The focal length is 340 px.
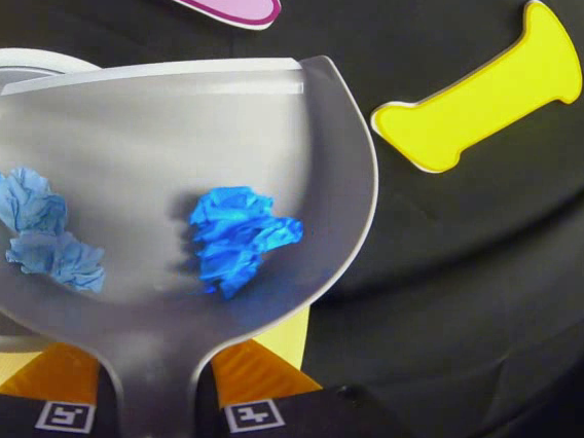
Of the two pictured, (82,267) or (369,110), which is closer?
(82,267)

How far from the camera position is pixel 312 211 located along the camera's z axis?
0.17 m

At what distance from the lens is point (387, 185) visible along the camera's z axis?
47.6 centimetres

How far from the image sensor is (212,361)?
108 millimetres

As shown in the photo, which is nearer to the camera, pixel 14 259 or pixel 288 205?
pixel 14 259

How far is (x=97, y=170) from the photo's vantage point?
14.3 cm

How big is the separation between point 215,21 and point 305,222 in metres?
0.23

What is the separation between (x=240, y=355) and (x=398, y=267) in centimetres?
62.4

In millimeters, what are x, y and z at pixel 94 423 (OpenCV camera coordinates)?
(-41, 63, 59)

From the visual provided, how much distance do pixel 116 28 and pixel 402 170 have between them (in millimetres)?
406

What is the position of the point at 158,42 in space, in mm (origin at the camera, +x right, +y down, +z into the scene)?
(-122, -207, 274)

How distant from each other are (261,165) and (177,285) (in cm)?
8.1

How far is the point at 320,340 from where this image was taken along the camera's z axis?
0.77m

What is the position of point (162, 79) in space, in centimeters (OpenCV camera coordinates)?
(-6.4, -8.4, 15.0)

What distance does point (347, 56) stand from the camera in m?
0.29

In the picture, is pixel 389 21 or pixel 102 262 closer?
pixel 102 262

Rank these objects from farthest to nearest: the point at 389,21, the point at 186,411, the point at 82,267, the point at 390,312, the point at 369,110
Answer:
the point at 390,312
the point at 369,110
the point at 389,21
the point at 82,267
the point at 186,411

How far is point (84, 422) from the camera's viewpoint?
5.7 cm

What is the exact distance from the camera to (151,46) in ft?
0.91

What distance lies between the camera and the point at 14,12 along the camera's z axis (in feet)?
0.68

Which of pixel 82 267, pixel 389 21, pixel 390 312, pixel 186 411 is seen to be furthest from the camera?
pixel 390 312

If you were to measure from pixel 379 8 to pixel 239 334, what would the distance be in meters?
0.31

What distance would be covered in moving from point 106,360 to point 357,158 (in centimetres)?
14.3
